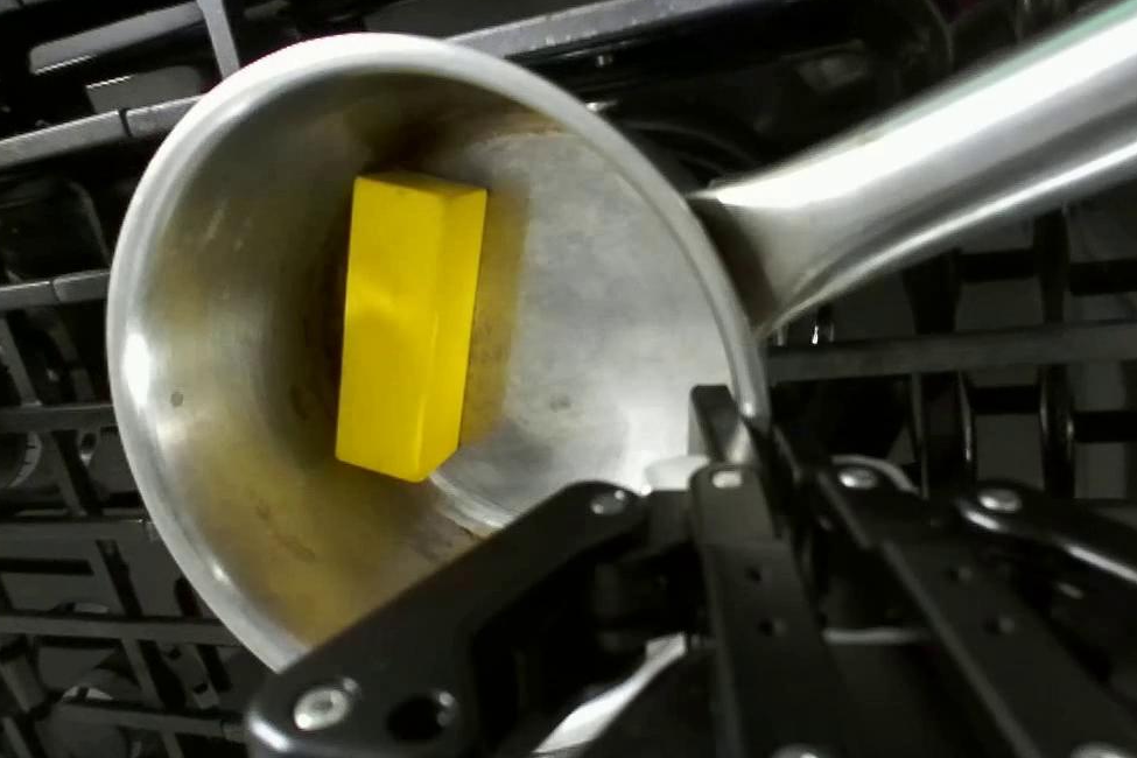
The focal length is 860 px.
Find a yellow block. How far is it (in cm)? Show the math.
Location: (411, 328)
Edges: (389, 476), (422, 178)
Size in pixels = √((422 − 389)² + (476 − 178)²) = 300 px
True size ≈ 8.3 cm
Depth = focal length × true size ÷ size in pixels = 860 × 8.3 ÷ 300 = 23.8 cm
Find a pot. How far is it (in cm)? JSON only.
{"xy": [212, 362], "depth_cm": 22.2}
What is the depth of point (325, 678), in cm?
8.8
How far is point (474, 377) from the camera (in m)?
0.241
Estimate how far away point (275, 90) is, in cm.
17.0
